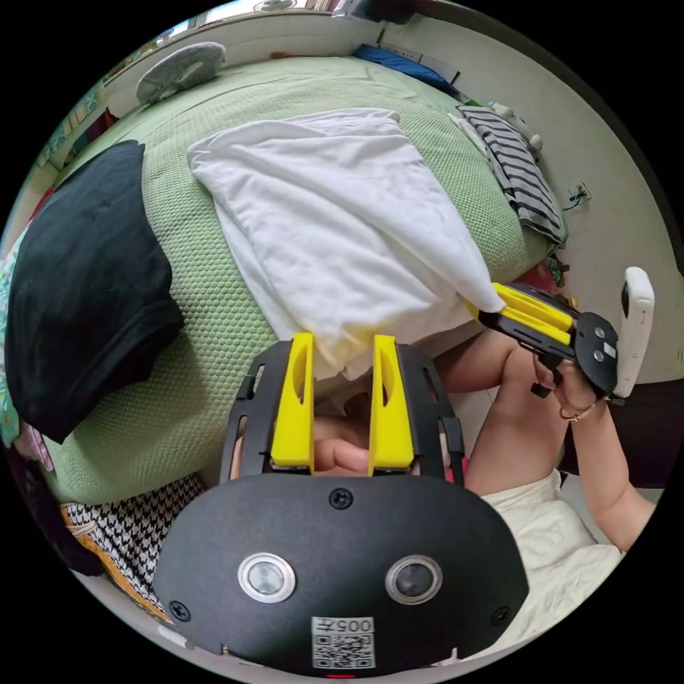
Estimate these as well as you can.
how far away is the spot at (177,349) from the camera in this shot
Roughly is fine. Tell me briefly. Depth: 6 in.
What distance separates the spot at (433,176) from the spot at (499,353)? Roughly is fine. Tell me briefly. About 13 in apart.
closest to cam between the spot at (433,176) and the spot at (216,204)? Tell me briefly. Looks like the spot at (216,204).
